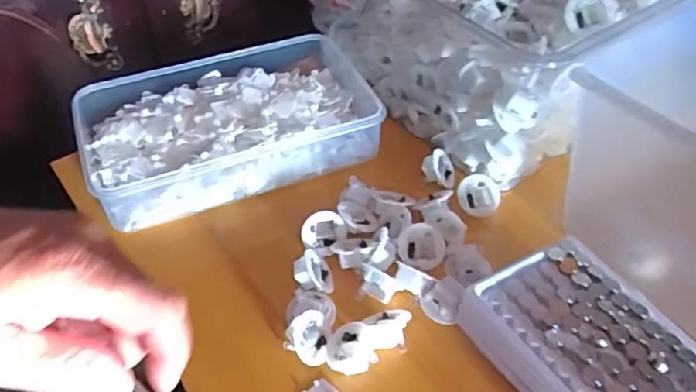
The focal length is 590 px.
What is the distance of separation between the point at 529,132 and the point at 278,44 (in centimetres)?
25.5

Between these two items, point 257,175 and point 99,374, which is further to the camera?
point 257,175

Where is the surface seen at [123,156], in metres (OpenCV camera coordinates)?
(-0.185, -0.033, 0.482)

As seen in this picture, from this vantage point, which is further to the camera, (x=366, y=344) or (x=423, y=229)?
(x=423, y=229)

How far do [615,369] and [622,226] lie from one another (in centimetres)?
12.8

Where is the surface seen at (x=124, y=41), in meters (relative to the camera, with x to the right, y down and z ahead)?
(-0.242, -0.167, 0.635)

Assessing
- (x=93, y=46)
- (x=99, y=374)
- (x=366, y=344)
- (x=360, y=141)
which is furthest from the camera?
(x=93, y=46)

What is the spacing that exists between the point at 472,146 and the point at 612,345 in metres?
0.19

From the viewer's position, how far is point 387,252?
412mm

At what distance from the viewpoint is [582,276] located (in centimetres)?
37.7

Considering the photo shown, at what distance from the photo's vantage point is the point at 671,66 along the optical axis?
0.46 m

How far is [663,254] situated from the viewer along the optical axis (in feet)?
1.36

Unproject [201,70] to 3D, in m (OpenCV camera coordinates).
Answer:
(-0.133, -0.114, 0.532)

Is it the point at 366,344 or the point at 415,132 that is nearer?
the point at 366,344

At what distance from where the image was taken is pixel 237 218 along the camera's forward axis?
0.48 m

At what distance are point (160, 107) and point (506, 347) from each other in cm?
34.4

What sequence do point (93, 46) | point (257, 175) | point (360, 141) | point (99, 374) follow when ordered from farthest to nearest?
point (93, 46) → point (360, 141) → point (257, 175) → point (99, 374)

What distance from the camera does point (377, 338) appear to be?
1.224 feet

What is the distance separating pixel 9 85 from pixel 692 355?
64.2 cm

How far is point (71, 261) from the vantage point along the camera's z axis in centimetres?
24.1

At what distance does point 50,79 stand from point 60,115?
1.86 inches

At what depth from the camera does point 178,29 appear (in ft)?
2.14

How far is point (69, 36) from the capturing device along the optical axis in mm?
587
